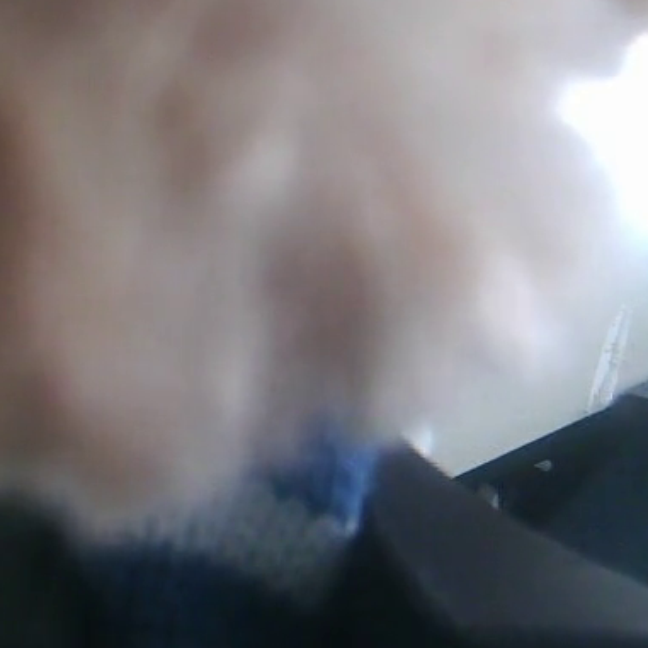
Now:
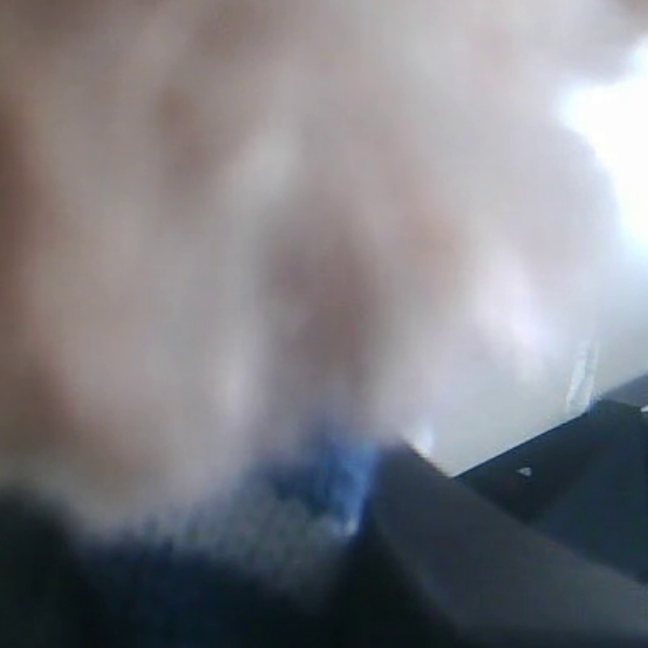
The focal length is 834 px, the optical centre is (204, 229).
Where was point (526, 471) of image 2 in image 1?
[545, 466]
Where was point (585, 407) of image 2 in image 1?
[609, 401]
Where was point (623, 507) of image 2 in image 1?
[644, 503]
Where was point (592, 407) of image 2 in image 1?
[615, 401]
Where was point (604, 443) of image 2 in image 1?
[627, 438]
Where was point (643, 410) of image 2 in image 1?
out of view
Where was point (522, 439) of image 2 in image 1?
[544, 433]
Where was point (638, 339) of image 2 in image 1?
out of view
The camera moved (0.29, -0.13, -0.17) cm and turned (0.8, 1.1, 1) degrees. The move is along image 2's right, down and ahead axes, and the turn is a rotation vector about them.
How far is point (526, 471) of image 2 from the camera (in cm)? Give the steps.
In image 1: (545, 466)
Lens distortion: small
Without the rotation = (545, 466) rotated by (-0.8, -1.1, -1) degrees = (532, 471)
Disparity in x = 532 - 526 = 6 px, too small to triangulate
Depth ~ 46.1 cm
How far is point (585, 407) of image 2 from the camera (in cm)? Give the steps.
In image 1: (609, 401)
Lens distortion: small
Without the rotation = (609, 401) rotated by (-0.8, -1.1, -1) degrees = (594, 405)
Disparity in x = 594 - 585 = 9 px, too small to triangulate
Depth ~ 48.9 cm
